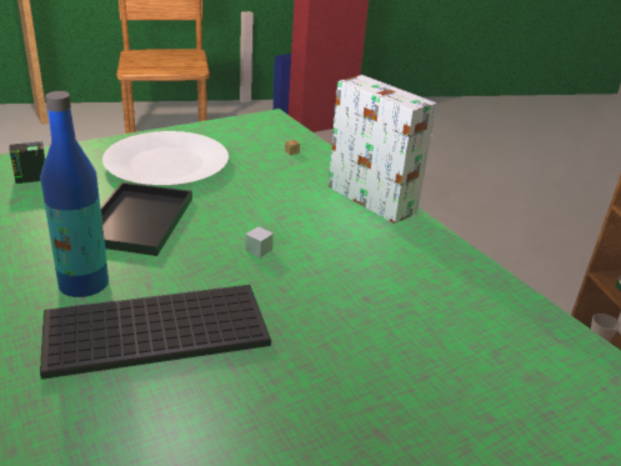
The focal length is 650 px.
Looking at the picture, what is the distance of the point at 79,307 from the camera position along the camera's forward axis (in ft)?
2.97

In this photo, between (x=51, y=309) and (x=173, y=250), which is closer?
(x=51, y=309)

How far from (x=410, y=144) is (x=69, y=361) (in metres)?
0.65

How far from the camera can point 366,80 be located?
120.2 centimetres

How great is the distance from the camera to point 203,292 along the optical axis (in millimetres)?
957

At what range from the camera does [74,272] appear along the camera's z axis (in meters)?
0.93

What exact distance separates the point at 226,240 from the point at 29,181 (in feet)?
1.44

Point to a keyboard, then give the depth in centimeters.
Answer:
(150,330), 87.8 centimeters

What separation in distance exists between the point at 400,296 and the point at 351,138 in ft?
1.12

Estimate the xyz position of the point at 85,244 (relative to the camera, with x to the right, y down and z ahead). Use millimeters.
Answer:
(-321, 16, 911)

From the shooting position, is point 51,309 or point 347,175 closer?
point 51,309

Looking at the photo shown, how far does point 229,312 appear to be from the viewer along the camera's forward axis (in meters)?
0.93

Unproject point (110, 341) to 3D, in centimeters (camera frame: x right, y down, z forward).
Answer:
(-26.6, 14.4, 85.2)

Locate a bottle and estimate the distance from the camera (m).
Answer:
(73, 206), 0.873 m

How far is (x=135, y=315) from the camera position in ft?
2.96

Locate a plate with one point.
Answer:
(165, 158)

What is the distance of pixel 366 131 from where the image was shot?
117.7 centimetres

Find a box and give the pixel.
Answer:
(380, 146)

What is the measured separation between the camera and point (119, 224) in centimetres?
112.8

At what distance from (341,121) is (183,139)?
39.9 cm
